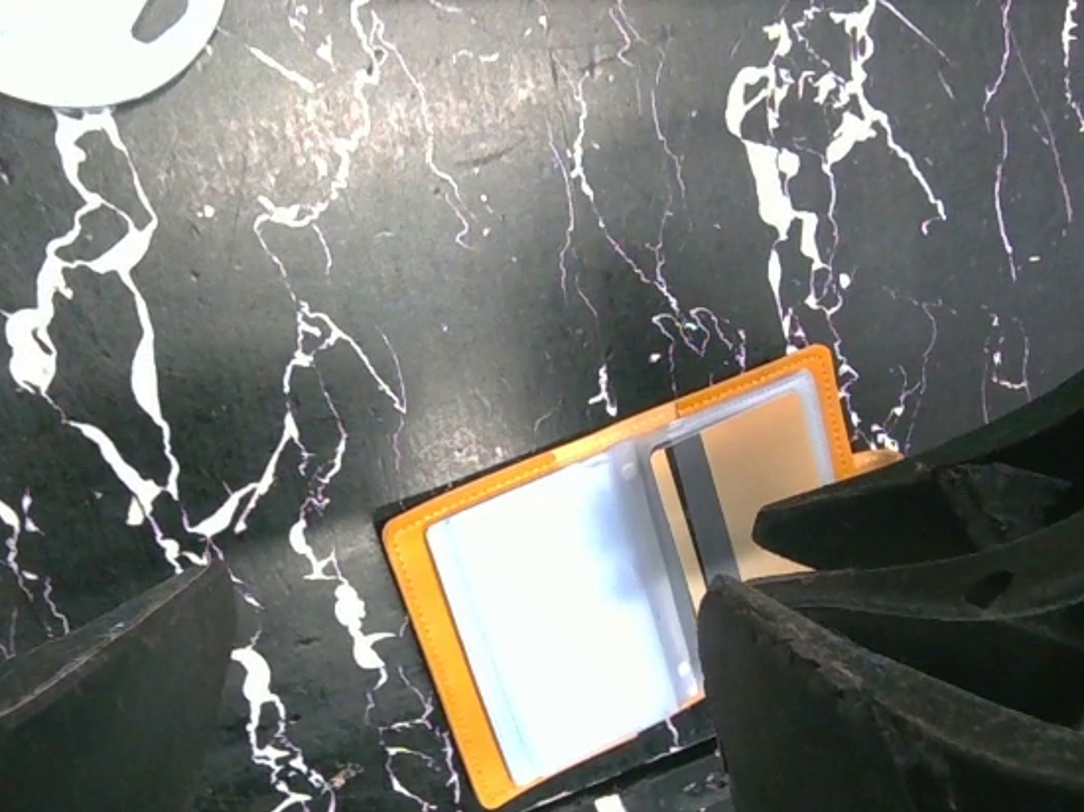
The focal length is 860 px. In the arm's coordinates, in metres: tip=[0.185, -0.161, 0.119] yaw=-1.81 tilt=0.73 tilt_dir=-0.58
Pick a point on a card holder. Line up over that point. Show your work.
Card holder: at (554, 566)
Where the gripper would land: (361, 474)
Gap right in the picture ≈ 0.058 m
Gap up in the picture ≈ -0.031 m
Picture right, in the arm's axes = (cos(yaw), sin(yaw)) = (cos(-1.81), sin(-1.81)) = (-0.237, -0.972)
Picture up, in the arm's axes = (-sin(yaw), cos(yaw)) = (0.972, -0.237)
Move = gap right × picture right + gap up × picture up = 0.058 × (-0.237, -0.972) + (-0.031) × (0.972, -0.237) = (-0.044, -0.049) m
Goal = tip + move = (0.185, -0.161) + (-0.044, -0.049) = (0.141, -0.210) m
Length of the move = √((-0.044)² + (-0.049)²) = 0.066 m
Lined up to begin with (within 0.02 m)? 0.066 ≥ 0.02, so no
